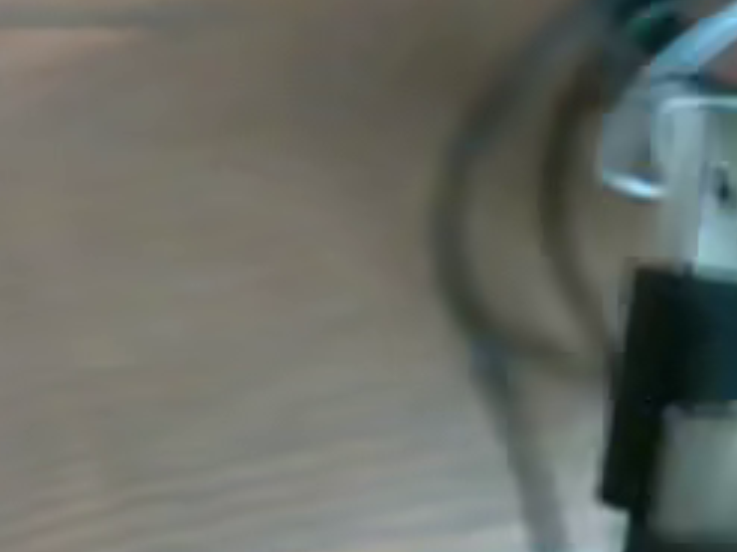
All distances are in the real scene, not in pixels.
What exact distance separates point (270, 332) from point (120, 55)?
0.09m

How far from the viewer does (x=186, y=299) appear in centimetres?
29.6

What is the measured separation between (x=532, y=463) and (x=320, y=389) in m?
0.06

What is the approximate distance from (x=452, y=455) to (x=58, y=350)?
0.382ft

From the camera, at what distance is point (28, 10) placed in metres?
0.32

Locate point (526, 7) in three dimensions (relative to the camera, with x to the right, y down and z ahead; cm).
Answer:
(4.6, -7.8, 28.3)

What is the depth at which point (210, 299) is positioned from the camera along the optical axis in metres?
0.29

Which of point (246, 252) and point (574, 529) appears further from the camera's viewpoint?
point (246, 252)

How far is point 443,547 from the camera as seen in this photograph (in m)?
0.27

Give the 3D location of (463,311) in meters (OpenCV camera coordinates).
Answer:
(0.028, 0.010, 0.276)

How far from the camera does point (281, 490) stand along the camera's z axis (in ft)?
0.93

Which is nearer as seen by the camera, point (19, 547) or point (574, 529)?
point (574, 529)

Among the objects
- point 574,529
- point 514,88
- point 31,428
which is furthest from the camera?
point 31,428

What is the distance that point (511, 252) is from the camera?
27.5 cm

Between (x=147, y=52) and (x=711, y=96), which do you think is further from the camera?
(x=147, y=52)

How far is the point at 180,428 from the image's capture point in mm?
292

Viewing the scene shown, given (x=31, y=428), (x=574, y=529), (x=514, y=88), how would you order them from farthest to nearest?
1. (x=31, y=428)
2. (x=514, y=88)
3. (x=574, y=529)

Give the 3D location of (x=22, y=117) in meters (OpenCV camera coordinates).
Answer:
(-0.097, -0.045, 0.316)

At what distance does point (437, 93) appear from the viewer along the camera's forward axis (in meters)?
0.29

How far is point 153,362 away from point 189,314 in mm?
17

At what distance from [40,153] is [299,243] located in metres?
0.08

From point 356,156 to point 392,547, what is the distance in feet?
0.36

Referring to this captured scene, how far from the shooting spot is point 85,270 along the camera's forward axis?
0.999ft
